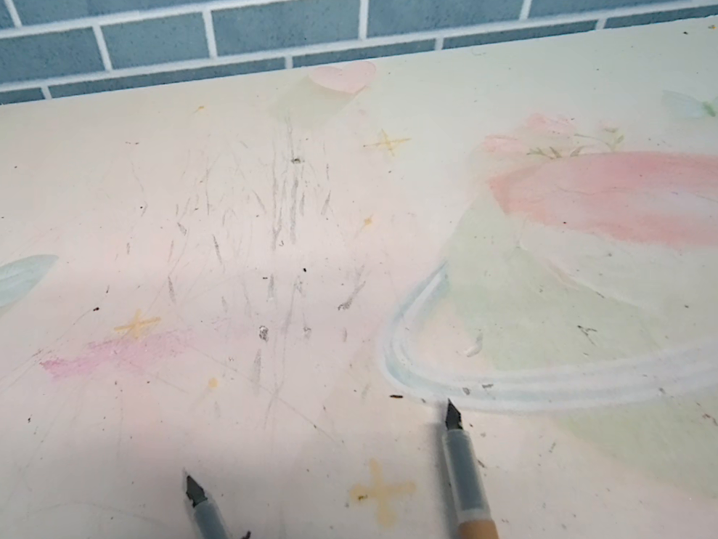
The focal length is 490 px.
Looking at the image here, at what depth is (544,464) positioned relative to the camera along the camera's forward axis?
200 millimetres

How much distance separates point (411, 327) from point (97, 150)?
261mm

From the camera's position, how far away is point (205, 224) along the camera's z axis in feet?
0.926

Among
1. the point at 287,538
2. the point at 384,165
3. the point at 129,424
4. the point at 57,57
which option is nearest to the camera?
the point at 287,538

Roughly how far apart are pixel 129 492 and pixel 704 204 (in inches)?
12.42

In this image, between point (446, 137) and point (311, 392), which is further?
point (446, 137)

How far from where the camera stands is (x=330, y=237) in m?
0.278

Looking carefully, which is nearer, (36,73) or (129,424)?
(129,424)

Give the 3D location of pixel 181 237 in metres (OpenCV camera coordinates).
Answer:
(-0.107, -0.017, 0.274)

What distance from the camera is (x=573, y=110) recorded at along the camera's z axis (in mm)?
367

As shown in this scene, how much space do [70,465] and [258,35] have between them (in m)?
0.345

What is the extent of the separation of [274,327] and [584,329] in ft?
0.454

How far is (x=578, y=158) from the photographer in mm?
331

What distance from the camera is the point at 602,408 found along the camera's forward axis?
0.716 feet

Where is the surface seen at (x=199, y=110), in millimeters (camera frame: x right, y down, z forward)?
(-128, -116, 370)

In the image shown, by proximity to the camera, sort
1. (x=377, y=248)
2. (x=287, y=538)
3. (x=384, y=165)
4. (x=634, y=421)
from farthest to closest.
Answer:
(x=384, y=165), (x=377, y=248), (x=634, y=421), (x=287, y=538)

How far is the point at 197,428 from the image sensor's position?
19.6 cm

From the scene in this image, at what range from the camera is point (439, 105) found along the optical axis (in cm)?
37.2

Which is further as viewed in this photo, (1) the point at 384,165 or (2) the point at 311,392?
(1) the point at 384,165

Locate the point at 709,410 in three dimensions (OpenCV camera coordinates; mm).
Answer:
(129, 51, 221)

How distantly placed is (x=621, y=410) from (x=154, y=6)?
1.297 ft

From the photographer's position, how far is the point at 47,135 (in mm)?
345

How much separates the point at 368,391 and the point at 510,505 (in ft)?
0.207
